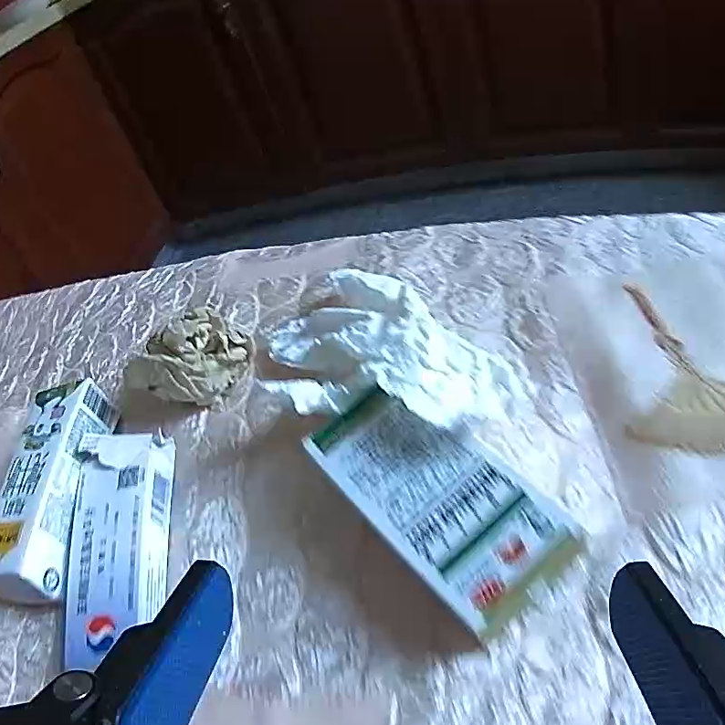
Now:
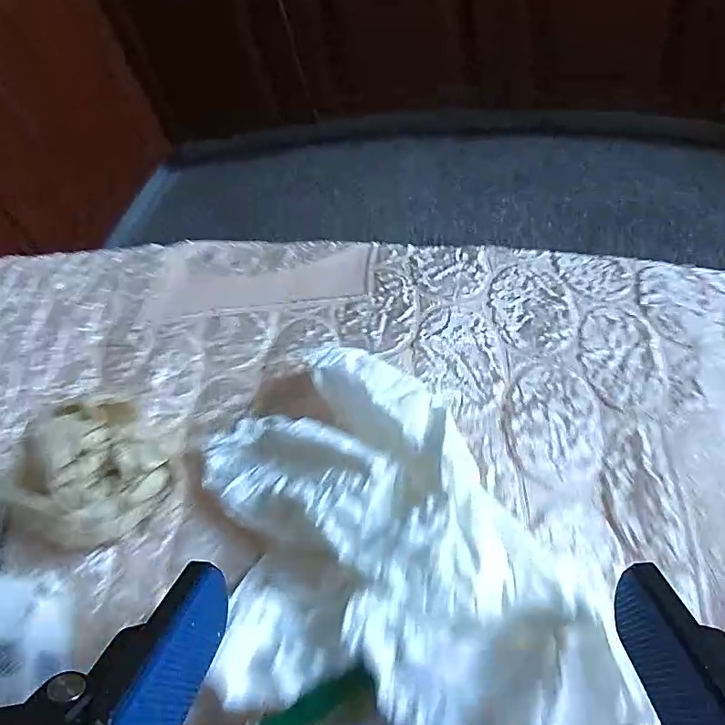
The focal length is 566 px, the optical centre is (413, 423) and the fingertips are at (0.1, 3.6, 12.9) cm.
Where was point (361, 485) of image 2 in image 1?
[363, 323]
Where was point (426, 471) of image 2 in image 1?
[398, 308]
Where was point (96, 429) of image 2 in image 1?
[202, 323]
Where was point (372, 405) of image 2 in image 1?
[367, 289]
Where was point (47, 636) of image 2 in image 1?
[159, 465]
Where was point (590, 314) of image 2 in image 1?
[494, 246]
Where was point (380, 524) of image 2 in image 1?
[375, 335]
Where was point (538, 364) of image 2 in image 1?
[464, 273]
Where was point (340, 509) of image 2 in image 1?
[353, 335]
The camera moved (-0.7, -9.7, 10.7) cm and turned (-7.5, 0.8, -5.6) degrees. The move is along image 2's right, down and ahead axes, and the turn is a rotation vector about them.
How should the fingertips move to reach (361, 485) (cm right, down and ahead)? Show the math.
Match in image 1: (363, 323)
Lens distortion: small
With the camera's turn undone = (363, 323) rotated by (7.5, -0.8, 5.6) degrees = (367, 239)
Disparity in y = 239 - 485 = -246 px
Pixels from centre = 239 - 423 = -184 px
Depth = (focal length * move down - pixels from centre * move ahead) / disparity = (566 * (-9.7) - (-184) * 10.7) / (-246) = (-5490.2 - (-1968.8)) / (-246) = -3521.4 / (-246) = 14.3 cm
Right of the camera = (x - centre x) * depth / focal length = (361 - 413) * 14.3 / 566 = -1.3 cm
Down from the camera = (y - centre y) * depth / focal length = (485 - 423) * 14.3 / 566 = 1.6 cm
From the fingertips = (right, down, depth) - fingertips = (-1.3, 1.6, 14.3) - (0.1, 3.6, 12.9) = (-1.4, -2.0, 1.4) cm
Would the fingertips close on that exact spot? no
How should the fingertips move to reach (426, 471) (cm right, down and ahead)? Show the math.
Match in image 1: (398, 308)
Lens distortion: small
With the camera's turn undone = (398, 308) rotated by (7.5, -0.8, 5.6) degrees = (405, 227)
Disparity in y = 227 - 471 = -244 px
Pixels from centre = 227 - 423 = -196 px
Depth = (focal length * move down - pixels from centre * move ahead) / disparity = (566 * (-9.7) - (-196) * 10.7) / (-244) = (-5490.2 - (-2097.2)) / (-244) = -3393 / (-244) = 13.9 cm
Right of the camera = (x - centre x) * depth / focal length = (426 - 413) * 13.9 / 566 = 0.3 cm
Down from the camera = (y - centre y) * depth / focal length = (471 - 423) * 13.9 / 566 = 1.2 cm
From the fingertips = (right, down, depth) - fingertips = (0.3, 1.2, 13.9) - (0.1, 3.6, 12.9) = (0.2, -2.4, 1.0) cm
Would the fingertips close on that exact spot? no
